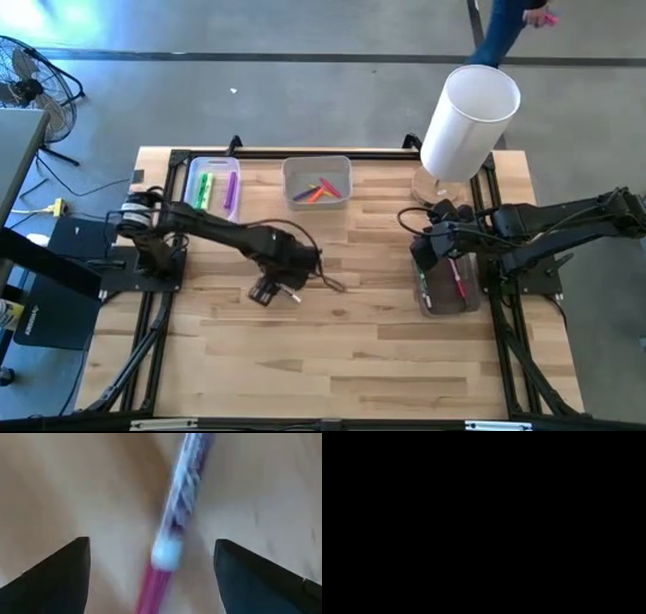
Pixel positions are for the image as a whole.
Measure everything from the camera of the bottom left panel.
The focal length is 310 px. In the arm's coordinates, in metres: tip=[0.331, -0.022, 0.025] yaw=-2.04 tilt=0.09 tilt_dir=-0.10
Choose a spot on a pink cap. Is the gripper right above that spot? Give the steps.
Pink cap: at (151, 607)
Spot straight below the gripper: (157, 540)
Offset right in the picture ≈ -0.002 m
Offset up in the picture ≈ -0.034 m
Picture right, in the arm's axes = (cos(yaw), sin(yaw)) = (cos(-2.04), sin(-2.04)) = (-0.452, -0.892)
Picture up, in the arm's axes = (-sin(yaw), cos(yaw)) = (0.892, -0.452)
Move = offset right × picture right + offset up × picture up = -0.002 × (-0.452, -0.892) + (-0.034) × (0.892, -0.452) = (-0.029, 0.017) m
New position = tip + move = (0.331, -0.022) + (-0.029, 0.017) = (0.302, -0.005) m
Length of the move = √((-0.029)² + 0.017²) = 0.034 m
Lined up (within 0.02 m)? 0.034 ≥ 0.02, so no
